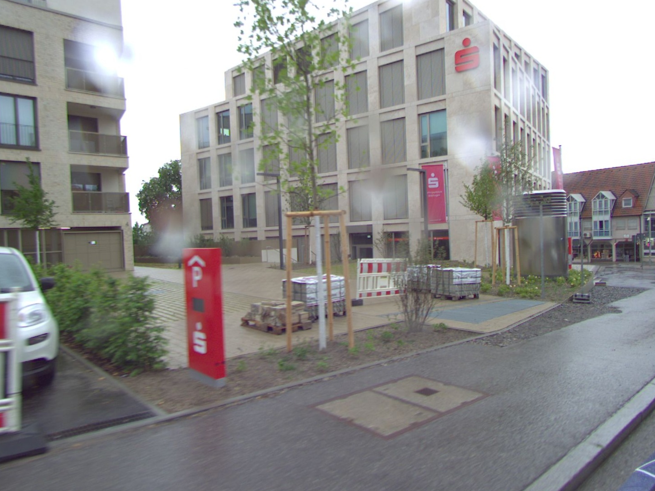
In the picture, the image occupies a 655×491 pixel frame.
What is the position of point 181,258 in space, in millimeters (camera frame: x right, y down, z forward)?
(-9524, 816, 28544)

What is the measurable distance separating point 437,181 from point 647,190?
182 ft

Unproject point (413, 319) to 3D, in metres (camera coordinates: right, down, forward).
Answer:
(1.42, 1.20, 7.73)

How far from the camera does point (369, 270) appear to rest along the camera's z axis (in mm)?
11445

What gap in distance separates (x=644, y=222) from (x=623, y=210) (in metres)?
2.81

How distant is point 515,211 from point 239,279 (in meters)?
10.1

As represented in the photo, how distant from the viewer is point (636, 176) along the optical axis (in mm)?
67263

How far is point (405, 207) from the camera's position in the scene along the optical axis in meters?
31.4

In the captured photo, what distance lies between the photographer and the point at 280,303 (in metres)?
8.16

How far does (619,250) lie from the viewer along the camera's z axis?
2619 inches

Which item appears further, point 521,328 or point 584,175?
point 584,175

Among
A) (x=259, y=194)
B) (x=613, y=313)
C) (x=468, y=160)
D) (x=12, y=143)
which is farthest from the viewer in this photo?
(x=259, y=194)

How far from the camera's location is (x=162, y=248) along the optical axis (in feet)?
104

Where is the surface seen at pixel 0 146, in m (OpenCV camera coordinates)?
(-14.33, -4.17, 18.57)

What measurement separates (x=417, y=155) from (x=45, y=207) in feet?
72.9

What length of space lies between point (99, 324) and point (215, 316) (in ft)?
11.2

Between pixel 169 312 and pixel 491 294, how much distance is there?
358 inches

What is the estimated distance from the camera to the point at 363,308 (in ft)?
34.2

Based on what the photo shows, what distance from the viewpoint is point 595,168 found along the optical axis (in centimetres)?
7278

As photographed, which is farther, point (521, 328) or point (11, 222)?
point (11, 222)

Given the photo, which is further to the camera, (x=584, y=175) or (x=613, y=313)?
(x=584, y=175)

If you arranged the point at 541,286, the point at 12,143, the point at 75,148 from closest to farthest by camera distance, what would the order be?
1. the point at 541,286
2. the point at 12,143
3. the point at 75,148

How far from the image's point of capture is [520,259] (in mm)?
14980
